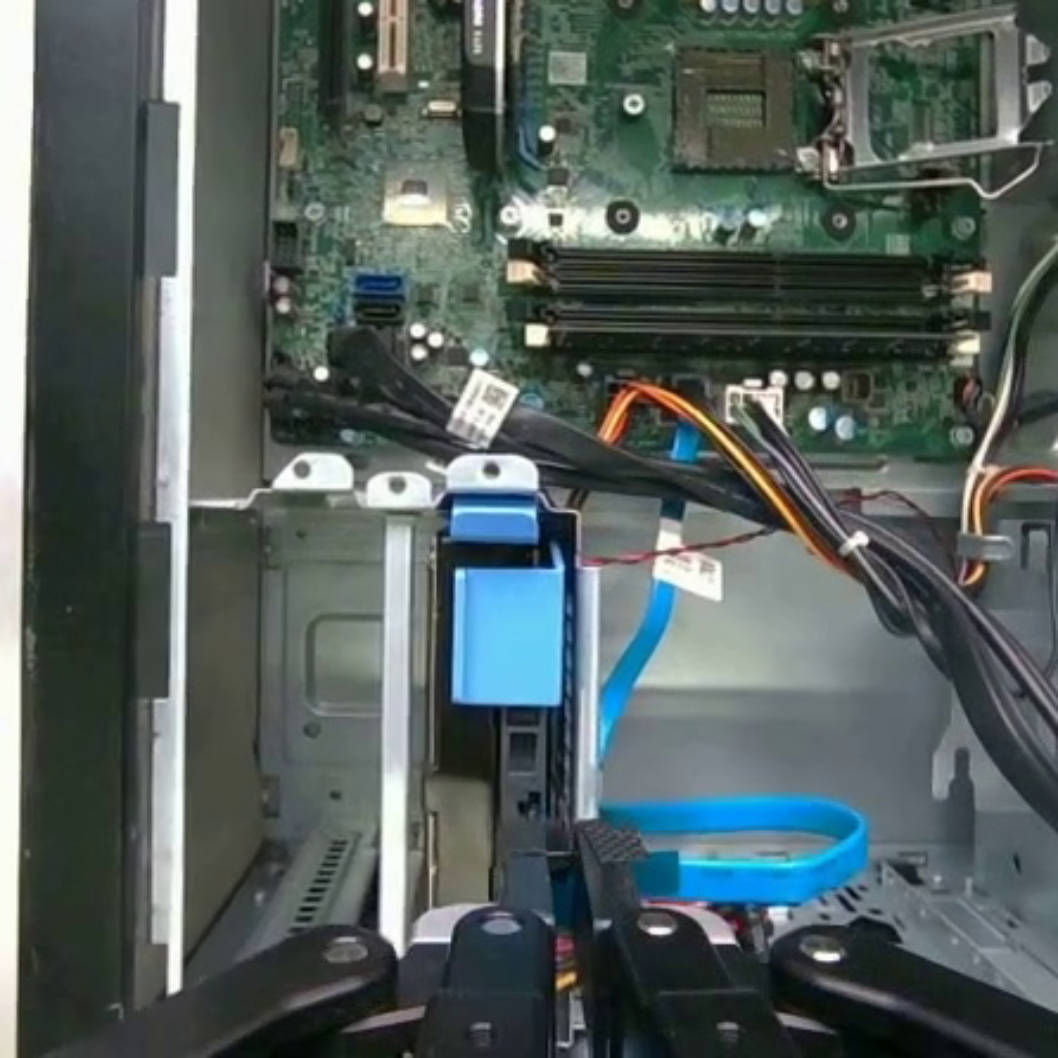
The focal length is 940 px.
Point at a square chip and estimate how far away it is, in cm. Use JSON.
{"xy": [731, 91], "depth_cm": 32.2}
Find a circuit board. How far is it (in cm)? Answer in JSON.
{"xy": [658, 96], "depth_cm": 32.2}
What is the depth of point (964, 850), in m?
0.34
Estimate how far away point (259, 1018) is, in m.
0.10
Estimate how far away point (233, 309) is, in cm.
26.9
